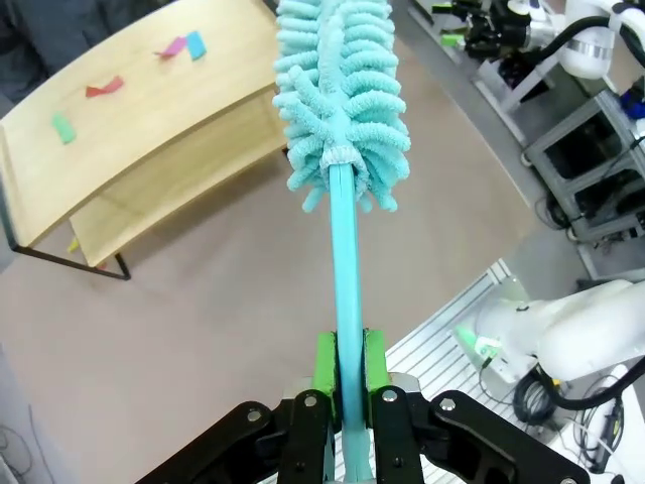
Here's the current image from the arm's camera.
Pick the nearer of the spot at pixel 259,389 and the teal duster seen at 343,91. the teal duster seen at 343,91
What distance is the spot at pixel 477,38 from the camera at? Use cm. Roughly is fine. 52 centimeters
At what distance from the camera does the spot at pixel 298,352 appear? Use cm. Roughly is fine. 66 centimeters
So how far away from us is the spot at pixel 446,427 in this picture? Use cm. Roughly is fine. 9 centimeters
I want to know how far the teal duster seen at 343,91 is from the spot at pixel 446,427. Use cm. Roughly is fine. 12 centimeters
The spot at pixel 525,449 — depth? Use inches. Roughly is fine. 3 inches
